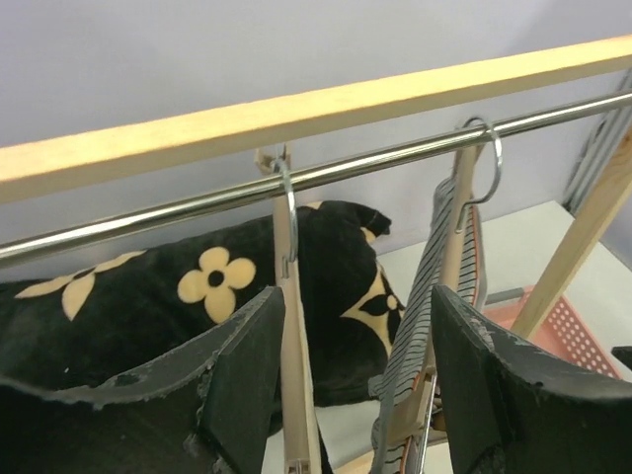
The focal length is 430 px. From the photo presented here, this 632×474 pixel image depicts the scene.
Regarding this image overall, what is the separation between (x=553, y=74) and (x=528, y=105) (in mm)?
664

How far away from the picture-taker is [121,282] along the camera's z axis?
1.922ft

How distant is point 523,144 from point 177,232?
67.8 centimetres

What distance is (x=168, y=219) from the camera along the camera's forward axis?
0.176 m

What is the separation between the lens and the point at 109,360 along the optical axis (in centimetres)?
52.7

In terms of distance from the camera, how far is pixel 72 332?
0.544 m

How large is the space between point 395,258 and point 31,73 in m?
0.648

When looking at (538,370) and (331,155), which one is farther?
(331,155)

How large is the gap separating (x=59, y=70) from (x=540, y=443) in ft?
1.825

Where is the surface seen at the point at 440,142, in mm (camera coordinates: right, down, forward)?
(61, -46, 202)

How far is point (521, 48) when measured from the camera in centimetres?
65.9

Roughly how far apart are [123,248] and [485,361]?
681 mm

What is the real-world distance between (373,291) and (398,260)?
28.2cm

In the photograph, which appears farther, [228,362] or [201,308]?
[201,308]

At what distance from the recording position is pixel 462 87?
0.171 metres

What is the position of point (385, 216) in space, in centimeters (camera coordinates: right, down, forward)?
(13.9, -4.0, 83.5)

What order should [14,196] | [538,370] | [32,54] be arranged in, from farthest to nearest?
[32,54] → [14,196] → [538,370]

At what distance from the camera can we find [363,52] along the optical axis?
57.8 centimetres

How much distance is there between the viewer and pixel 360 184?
2.546 ft

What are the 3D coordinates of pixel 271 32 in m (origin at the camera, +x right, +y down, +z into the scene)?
(-0.053, -0.247, 0.521)

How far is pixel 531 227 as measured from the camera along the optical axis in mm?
925

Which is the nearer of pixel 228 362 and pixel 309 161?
pixel 228 362

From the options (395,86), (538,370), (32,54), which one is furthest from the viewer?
(32,54)
